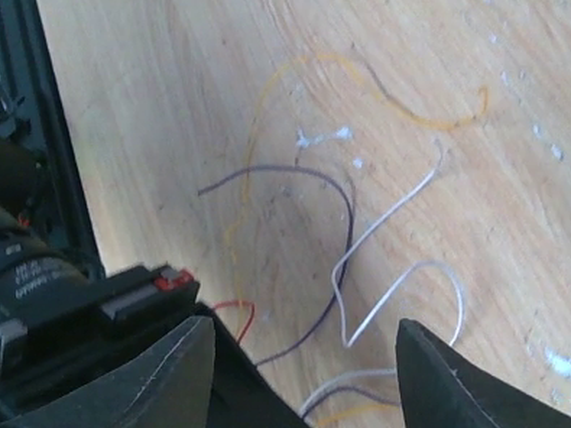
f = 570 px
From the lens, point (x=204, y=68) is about 17.4 in away.
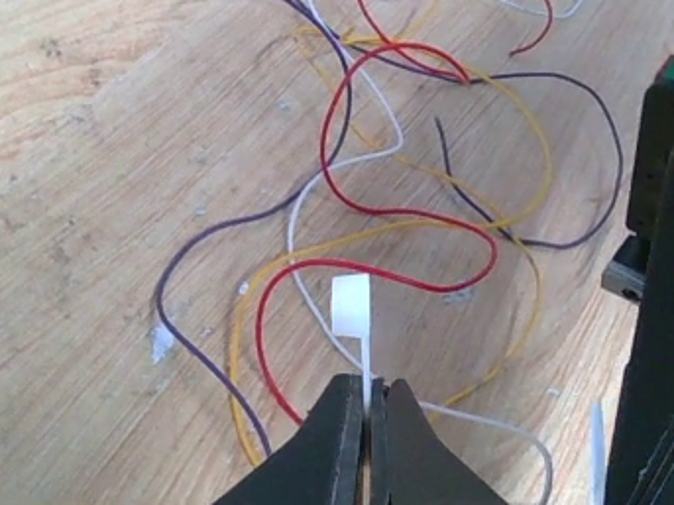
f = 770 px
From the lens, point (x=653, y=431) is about 6.4 in away.
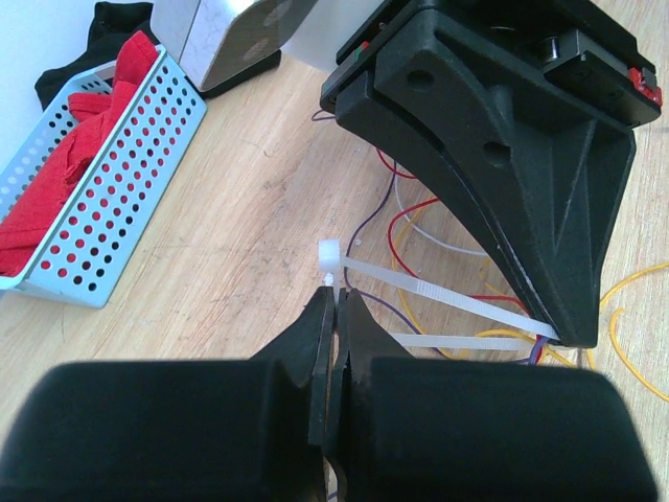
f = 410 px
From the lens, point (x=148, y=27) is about 21.5 in away.
